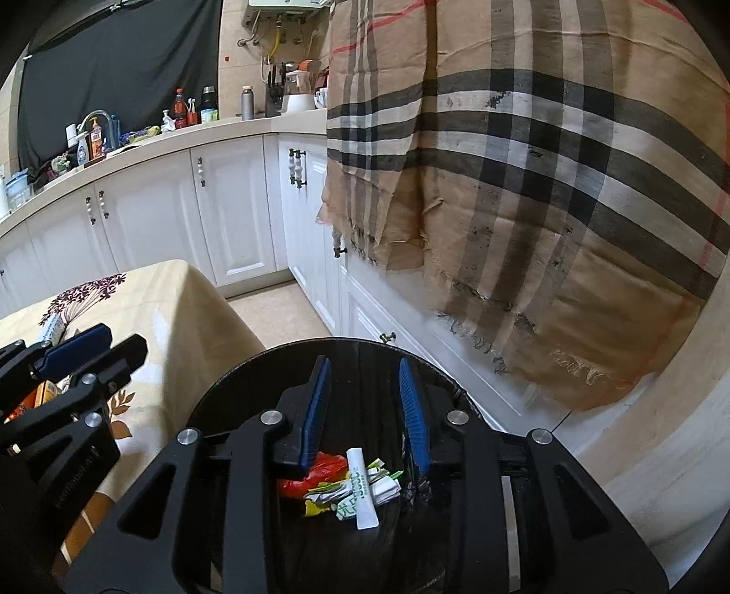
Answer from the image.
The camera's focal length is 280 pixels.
[request] Compare the spot at pixel (168, 389) with the spot at pixel (204, 97): which one is closer to the camera?
[reply] spot at pixel (168, 389)
[request] What's the depth of the spot at pixel (354, 241) in this frame (centimeters)? Number only.
[reply] 48.2
[request] So how much further back is the spot at pixel (291, 288) than the spot at pixel (537, 346), then (centimeters)? Number only.
[reply] 106.7
[request] How much deeper does the spot at pixel (248, 248) sit in the image than the spot at pixel (530, 164) (centimeters)? Number only.
[reply] 98.9
